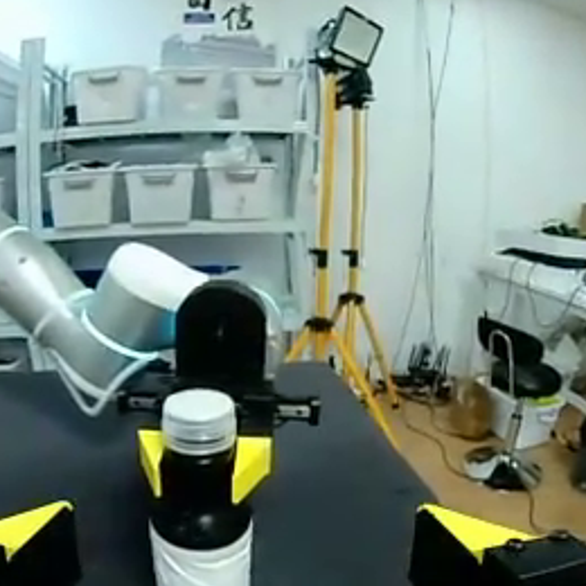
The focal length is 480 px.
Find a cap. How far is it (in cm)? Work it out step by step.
Position in the image: (201, 427)
Edge pixels: (163, 422), (235, 422)
Size in the image = 235 - 163 = 72 px
Actual size ~ 3.8 cm
Depth = focal length * actual size / size in the image = 480 * 3.8 / 72 = 25.3 cm
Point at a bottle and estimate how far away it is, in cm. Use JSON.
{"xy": [201, 533], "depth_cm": 24.7}
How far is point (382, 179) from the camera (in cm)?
217.8
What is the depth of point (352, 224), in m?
1.990
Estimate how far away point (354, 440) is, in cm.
60.7
